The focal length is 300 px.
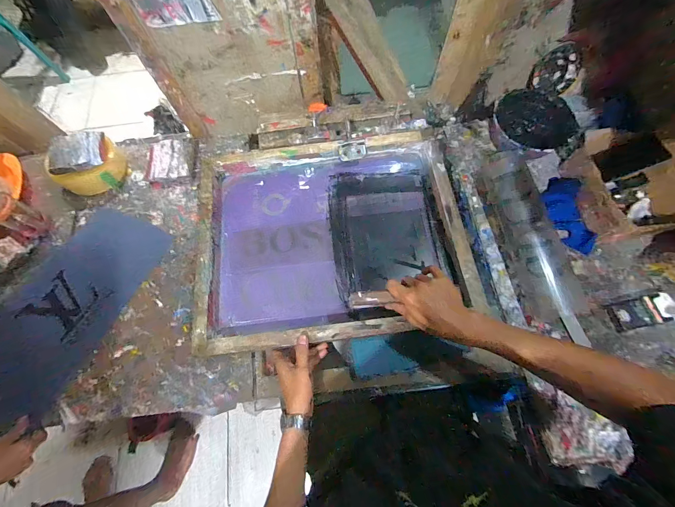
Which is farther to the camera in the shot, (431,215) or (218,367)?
(431,215)

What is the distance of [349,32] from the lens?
2.220 ft

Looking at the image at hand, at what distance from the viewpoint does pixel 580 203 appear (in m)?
0.644

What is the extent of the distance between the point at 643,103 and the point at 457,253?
0.512m

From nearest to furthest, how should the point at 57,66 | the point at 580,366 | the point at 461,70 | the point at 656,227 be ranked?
the point at 580,366 → the point at 656,227 → the point at 461,70 → the point at 57,66

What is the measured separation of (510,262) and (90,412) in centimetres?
87.5

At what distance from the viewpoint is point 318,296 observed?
0.613m

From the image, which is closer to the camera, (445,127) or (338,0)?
(338,0)

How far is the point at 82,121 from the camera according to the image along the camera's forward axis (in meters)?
1.660

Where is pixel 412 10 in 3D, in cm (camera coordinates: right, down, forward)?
(18.7, -60.4, 74.4)

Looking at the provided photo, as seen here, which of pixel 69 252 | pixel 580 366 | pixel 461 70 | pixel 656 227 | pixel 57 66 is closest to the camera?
pixel 580 366

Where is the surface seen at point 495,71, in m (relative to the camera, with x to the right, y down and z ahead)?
(0.420, -0.484, 0.795)

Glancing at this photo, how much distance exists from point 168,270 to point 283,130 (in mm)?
442

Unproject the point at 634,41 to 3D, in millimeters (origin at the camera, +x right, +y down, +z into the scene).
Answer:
(603, -431, 608)

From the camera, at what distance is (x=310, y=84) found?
751 millimetres

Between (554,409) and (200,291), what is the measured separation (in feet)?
2.239

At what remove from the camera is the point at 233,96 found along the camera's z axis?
754 millimetres

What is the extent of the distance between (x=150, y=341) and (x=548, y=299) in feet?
2.627

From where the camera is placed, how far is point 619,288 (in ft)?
1.956

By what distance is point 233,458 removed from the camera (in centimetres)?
104.4

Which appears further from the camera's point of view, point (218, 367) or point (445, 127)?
point (445, 127)

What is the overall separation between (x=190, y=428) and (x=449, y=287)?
107.5 cm

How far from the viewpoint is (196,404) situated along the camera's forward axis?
0.564 m
